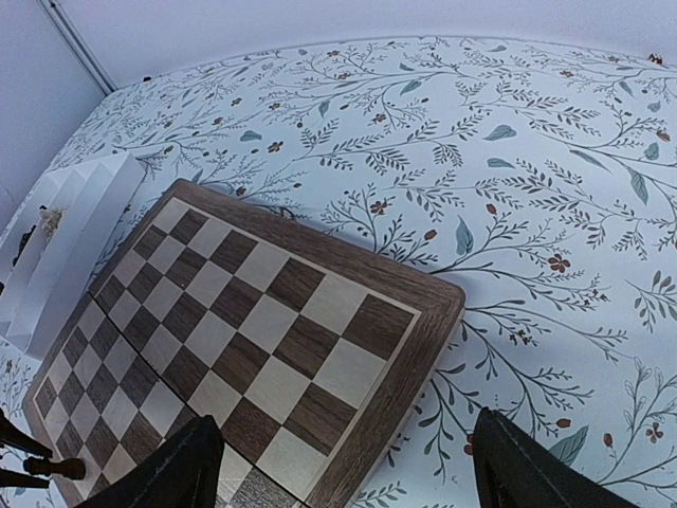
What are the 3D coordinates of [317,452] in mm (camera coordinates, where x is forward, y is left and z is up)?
(164, 11, -102)

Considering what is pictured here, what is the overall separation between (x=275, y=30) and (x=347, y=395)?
1.812ft

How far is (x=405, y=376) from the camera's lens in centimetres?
17.6

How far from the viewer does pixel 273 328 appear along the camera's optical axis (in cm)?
21.1

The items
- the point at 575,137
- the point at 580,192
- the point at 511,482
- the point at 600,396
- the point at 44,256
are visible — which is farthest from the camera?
the point at 44,256

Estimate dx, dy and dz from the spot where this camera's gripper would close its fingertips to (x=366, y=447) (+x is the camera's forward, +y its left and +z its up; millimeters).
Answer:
(67, -12, -44)

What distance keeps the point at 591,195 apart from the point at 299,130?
10.95 inches

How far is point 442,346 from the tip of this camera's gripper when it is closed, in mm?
102

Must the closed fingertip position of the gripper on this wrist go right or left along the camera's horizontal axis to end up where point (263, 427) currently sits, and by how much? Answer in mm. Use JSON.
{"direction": "left", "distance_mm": 43}

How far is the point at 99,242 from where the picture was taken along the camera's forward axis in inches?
13.46

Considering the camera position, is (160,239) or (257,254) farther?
(160,239)

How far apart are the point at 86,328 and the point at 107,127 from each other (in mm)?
479

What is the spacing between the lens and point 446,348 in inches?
7.95

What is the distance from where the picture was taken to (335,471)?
157 millimetres

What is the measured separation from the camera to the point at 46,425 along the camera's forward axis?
0.212 m

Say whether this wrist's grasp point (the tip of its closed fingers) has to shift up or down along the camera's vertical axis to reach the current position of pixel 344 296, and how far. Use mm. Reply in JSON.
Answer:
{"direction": "up", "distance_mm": 26}

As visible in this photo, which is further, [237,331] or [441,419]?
[237,331]

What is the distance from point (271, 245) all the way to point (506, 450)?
204mm

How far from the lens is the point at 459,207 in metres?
0.253

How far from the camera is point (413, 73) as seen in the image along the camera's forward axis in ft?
1.197

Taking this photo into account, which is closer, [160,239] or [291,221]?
[291,221]

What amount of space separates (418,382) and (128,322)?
0.713ft

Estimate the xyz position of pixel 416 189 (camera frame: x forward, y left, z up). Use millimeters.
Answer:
(273, -59, 48)

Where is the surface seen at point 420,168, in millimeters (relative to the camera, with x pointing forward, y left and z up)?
(284, -65, 68)

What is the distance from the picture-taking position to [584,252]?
20.6cm

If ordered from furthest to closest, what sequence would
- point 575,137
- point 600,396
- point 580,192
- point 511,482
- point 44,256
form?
point 44,256 > point 575,137 > point 580,192 > point 600,396 > point 511,482

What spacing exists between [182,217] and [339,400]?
209 millimetres
